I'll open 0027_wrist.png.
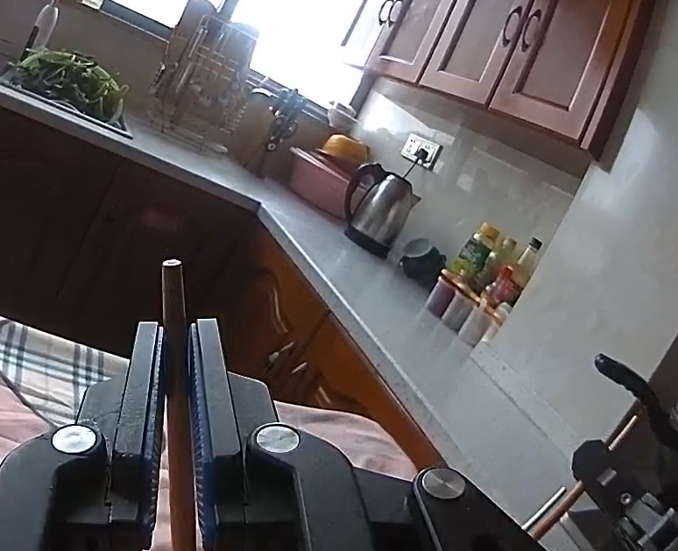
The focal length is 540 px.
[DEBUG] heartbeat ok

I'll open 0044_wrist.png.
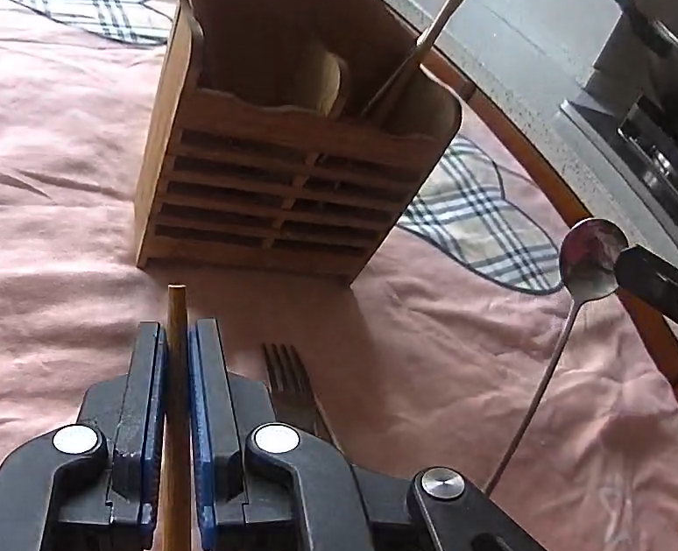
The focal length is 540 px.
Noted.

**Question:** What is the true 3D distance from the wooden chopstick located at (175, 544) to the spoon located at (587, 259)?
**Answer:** 0.20 m

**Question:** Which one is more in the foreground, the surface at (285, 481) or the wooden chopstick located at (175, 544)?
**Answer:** the surface at (285, 481)

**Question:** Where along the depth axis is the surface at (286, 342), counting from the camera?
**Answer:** 0.30 m

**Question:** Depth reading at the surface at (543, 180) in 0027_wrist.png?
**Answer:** 1.35 m

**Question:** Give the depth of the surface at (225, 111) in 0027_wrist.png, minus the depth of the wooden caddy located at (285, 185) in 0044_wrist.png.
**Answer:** 1.29 m

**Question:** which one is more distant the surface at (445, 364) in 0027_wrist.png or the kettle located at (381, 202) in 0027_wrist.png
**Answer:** the kettle located at (381, 202) in 0027_wrist.png

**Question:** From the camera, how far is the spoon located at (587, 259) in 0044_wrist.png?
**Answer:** 0.22 m

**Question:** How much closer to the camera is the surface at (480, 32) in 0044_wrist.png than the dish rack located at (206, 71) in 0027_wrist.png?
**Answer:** 0.71 m

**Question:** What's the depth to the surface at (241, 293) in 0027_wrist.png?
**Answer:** 1.24 m

